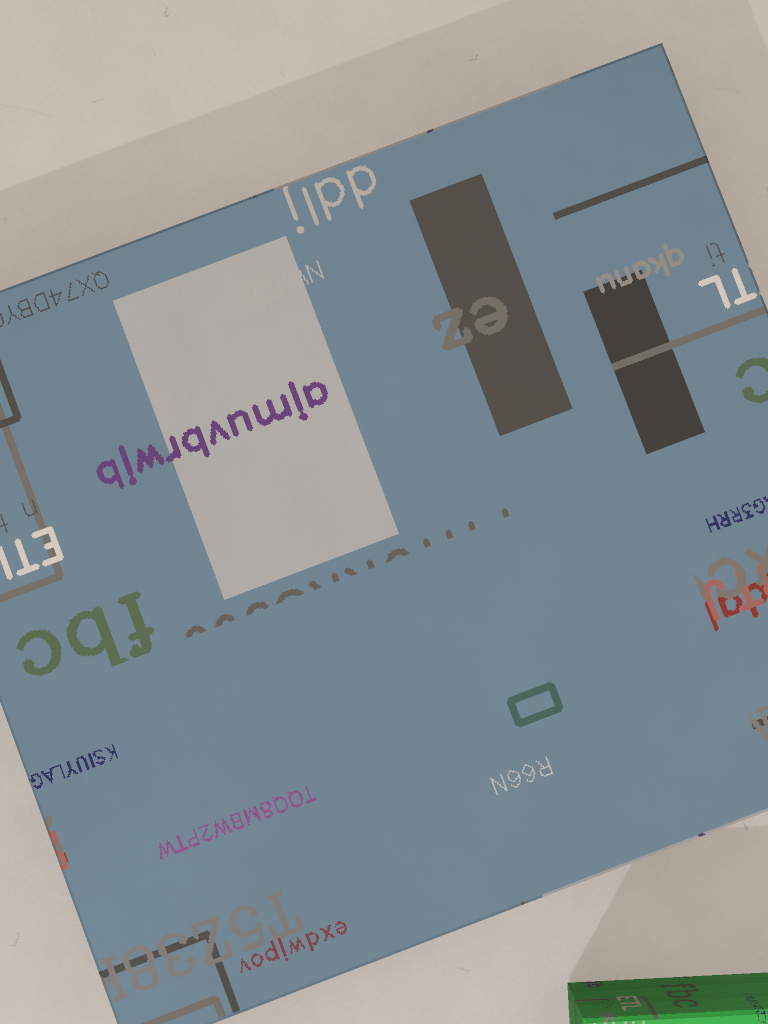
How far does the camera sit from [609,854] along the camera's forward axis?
0.991 ft

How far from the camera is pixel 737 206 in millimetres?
334

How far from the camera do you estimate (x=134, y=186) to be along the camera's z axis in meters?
0.335

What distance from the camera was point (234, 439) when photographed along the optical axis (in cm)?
30.6

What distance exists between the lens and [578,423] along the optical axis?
1.005ft

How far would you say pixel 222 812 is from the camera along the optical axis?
0.303 meters

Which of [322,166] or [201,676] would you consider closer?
[201,676]

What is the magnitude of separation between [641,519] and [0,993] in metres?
0.190

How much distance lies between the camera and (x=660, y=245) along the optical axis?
0.308 m

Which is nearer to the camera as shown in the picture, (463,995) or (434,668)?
(434,668)

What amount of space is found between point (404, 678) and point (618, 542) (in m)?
0.057

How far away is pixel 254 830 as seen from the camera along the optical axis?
30.2cm

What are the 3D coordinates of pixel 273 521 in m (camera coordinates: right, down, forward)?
(-0.025, 0.002, 0.306)

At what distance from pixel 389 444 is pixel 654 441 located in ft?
0.197

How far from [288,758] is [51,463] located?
0.085 m

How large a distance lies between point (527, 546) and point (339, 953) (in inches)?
3.94

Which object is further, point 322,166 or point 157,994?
point 322,166

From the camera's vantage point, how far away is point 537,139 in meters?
0.309

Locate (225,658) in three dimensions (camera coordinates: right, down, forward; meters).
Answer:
(-0.036, 0.033, 0.304)

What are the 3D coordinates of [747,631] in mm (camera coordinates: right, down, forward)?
(82, 27, 304)
